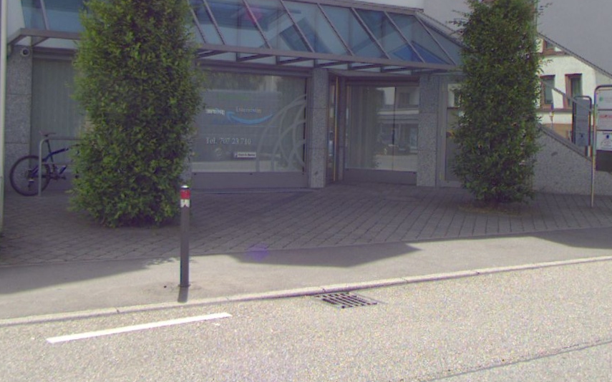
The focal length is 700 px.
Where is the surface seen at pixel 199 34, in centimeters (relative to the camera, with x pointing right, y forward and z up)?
(-180, 1158, 252)

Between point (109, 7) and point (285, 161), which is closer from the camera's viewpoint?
point (109, 7)

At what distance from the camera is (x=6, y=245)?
727cm

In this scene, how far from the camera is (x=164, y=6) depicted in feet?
29.6

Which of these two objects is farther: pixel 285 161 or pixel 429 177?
pixel 429 177

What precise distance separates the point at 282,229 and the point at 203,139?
495 centimetres

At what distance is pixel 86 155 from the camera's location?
9.17 m

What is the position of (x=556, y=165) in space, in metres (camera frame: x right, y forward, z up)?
(5.26, 15.33, 0.55)

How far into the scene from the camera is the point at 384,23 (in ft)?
50.1

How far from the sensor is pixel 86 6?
8943 millimetres

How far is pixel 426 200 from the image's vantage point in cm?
1275

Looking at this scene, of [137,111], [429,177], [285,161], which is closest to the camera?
[137,111]

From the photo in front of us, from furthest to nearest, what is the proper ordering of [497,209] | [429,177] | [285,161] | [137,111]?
1. [429,177]
2. [285,161]
3. [497,209]
4. [137,111]

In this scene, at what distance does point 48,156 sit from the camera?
1117 cm

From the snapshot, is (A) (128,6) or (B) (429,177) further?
(B) (429,177)

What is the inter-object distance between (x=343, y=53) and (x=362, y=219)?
3.80 metres

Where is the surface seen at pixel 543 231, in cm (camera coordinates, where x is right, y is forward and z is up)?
(328, 1017, -52)

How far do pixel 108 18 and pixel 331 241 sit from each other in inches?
158

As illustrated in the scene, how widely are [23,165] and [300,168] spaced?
5.72 metres

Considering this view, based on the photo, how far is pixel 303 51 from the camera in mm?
12571

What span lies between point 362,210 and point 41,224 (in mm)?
4986

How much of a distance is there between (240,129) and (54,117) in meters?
3.71

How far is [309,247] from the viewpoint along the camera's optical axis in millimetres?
8138
